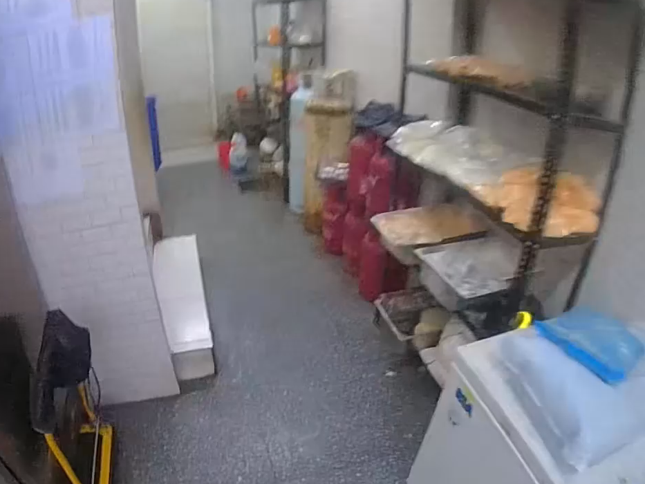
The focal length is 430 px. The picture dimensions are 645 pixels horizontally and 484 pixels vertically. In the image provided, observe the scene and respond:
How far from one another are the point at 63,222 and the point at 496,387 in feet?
4.817

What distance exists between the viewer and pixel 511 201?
138.6 centimetres

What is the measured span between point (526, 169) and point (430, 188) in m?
0.749

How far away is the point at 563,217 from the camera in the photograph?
1.309 metres

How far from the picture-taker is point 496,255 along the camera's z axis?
1791mm

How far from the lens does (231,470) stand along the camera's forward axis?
5.213 feet

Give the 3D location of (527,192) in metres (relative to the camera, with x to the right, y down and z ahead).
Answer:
(0.760, -0.199, 1.447)

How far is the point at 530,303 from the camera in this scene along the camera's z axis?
150.8 cm

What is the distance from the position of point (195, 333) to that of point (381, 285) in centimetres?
110.9

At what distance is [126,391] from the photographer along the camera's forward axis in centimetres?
161.8

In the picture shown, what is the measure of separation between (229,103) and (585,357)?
4910mm

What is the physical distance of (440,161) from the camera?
69.36 inches

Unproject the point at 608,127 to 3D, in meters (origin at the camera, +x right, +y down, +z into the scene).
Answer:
(0.999, -0.425, 1.202)

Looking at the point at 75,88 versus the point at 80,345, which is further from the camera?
the point at 80,345

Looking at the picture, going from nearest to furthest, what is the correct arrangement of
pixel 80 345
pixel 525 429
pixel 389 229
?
pixel 525 429
pixel 80 345
pixel 389 229

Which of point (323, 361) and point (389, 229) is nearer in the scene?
point (389, 229)

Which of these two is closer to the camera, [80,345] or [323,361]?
[80,345]

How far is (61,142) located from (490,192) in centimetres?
150.9

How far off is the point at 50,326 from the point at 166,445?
0.807 meters

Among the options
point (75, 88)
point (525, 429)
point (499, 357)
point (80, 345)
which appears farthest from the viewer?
point (80, 345)

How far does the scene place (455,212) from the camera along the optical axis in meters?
2.314

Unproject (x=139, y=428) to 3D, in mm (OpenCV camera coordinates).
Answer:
(-834, 845, 1682)

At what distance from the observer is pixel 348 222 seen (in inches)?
109.68
